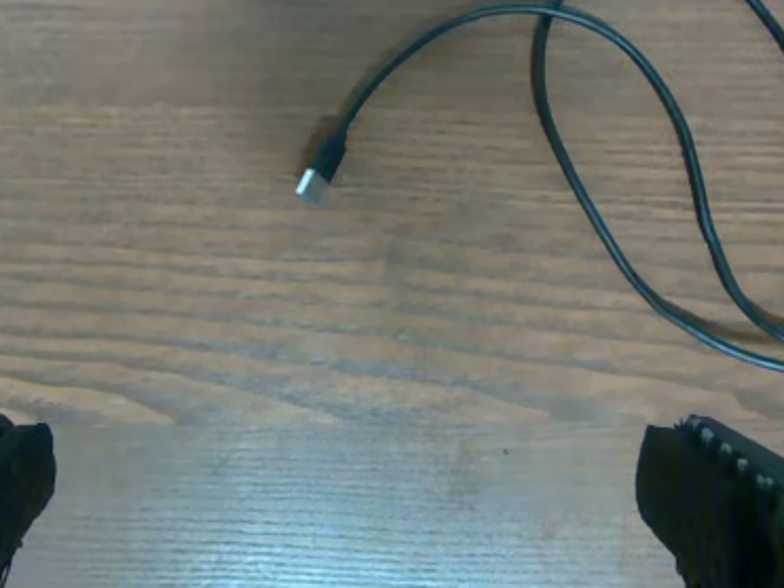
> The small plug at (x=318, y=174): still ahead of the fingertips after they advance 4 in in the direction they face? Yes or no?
Yes
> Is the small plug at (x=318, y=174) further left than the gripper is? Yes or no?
Yes
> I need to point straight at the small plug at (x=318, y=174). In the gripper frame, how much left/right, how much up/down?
0.5 in left, 1.9 in down
